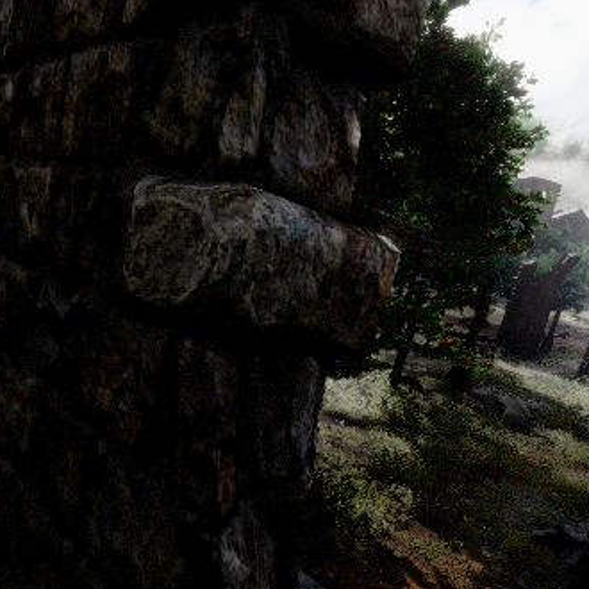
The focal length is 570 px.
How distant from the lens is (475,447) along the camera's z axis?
16.4 meters

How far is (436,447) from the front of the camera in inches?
621

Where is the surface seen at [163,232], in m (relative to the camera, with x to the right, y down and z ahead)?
(-0.42, -0.19, 1.80)

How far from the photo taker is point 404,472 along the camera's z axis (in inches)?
520

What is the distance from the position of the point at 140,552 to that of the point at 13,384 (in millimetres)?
1272

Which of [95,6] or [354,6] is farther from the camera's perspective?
[95,6]

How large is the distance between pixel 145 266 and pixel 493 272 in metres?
51.2

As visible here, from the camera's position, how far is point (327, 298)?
1.87 m

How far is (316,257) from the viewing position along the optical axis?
180 cm

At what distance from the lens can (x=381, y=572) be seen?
8.28 m

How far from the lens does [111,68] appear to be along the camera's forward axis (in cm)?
221

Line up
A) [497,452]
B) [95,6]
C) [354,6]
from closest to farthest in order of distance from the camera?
1. [354,6]
2. [95,6]
3. [497,452]

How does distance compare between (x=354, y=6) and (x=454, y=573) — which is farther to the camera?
(x=454, y=573)

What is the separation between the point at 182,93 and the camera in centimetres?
187

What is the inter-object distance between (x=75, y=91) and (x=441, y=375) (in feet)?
87.0

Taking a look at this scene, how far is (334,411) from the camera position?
1667 centimetres

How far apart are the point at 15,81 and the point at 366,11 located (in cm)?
195

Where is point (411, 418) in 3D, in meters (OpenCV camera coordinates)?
(3.35, 3.76, 17.32)

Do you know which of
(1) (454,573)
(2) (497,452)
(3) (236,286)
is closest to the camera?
(3) (236,286)

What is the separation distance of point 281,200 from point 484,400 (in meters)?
24.1

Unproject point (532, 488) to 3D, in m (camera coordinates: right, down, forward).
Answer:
(5.74, 4.85, 14.66)

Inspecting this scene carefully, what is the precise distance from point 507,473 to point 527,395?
1275cm

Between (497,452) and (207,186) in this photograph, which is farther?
(497,452)
